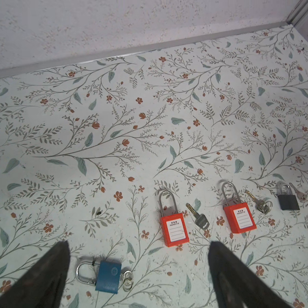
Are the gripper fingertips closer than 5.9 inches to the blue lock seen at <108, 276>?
No
